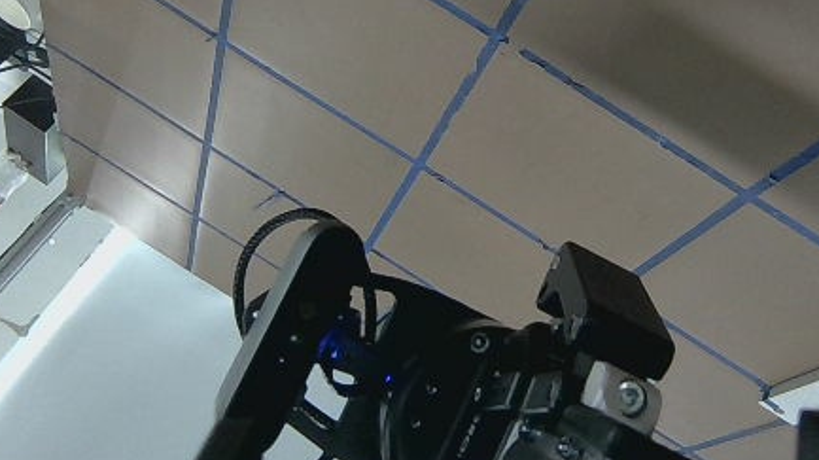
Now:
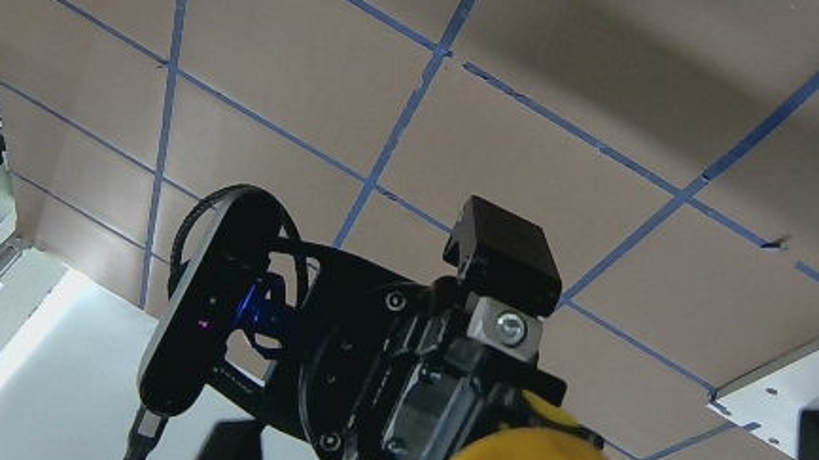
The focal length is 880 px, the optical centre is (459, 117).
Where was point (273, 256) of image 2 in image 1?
moved
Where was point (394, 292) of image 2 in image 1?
moved
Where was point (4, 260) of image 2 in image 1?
[56, 217]
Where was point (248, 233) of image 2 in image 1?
moved
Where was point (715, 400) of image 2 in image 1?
[768, 398]
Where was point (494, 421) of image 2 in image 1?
moved
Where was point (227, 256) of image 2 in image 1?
moved
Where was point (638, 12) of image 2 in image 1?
[710, 6]
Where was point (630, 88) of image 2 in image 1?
[697, 83]
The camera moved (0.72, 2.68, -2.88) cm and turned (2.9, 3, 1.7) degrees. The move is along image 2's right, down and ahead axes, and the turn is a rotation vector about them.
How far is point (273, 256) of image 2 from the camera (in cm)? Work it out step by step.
Match in image 1: it moved, so can't triangulate
Estimated depth ≈ 35.7 cm
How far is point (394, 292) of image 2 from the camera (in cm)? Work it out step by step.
Match in image 1: it moved, so can't triangulate
Estimated depth ≈ 31.9 cm
